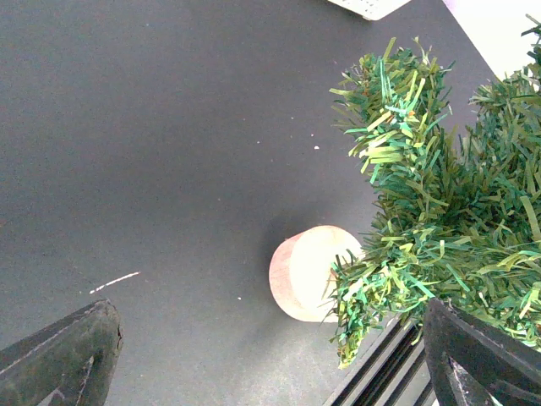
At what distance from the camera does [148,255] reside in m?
0.308

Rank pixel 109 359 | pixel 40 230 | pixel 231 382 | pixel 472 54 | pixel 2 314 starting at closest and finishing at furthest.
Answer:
pixel 109 359, pixel 2 314, pixel 40 230, pixel 231 382, pixel 472 54

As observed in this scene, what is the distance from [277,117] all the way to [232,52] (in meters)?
0.100

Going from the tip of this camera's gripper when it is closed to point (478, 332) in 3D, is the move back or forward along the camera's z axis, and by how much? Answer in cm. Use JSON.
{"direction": "back", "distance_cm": 2.3}

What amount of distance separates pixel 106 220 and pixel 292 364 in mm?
228

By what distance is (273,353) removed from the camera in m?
0.328

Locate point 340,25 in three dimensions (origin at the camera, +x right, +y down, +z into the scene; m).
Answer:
(0.107, -0.280, 0.514)

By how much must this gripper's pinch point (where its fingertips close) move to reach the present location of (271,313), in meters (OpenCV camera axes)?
(-0.001, 0.077, 0.243)

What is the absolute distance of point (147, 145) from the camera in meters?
0.337

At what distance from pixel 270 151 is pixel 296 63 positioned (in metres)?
0.148

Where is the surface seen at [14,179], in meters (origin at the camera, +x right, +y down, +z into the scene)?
(-0.221, -0.022, 0.282)

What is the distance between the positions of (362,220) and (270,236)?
131 mm

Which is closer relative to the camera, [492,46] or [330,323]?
[330,323]

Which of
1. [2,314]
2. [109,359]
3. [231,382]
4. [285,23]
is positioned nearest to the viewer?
[109,359]

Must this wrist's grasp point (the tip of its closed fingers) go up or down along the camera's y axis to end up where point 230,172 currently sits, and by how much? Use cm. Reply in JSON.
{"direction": "up", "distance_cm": 6.8}

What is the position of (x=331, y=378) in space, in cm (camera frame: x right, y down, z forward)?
(6.3, 18.1, 34.4)

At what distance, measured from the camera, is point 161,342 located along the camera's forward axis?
29.1cm

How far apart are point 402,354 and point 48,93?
0.470 m

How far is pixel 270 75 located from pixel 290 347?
326 millimetres

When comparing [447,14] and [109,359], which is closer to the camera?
[109,359]

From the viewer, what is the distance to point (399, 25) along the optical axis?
57.9 cm

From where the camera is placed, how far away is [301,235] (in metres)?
0.329

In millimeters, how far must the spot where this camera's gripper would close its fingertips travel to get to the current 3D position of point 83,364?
49

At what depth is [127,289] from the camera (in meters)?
0.292

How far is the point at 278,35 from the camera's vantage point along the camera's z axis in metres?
0.455

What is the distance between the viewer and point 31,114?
301 millimetres

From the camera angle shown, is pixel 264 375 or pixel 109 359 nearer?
pixel 109 359
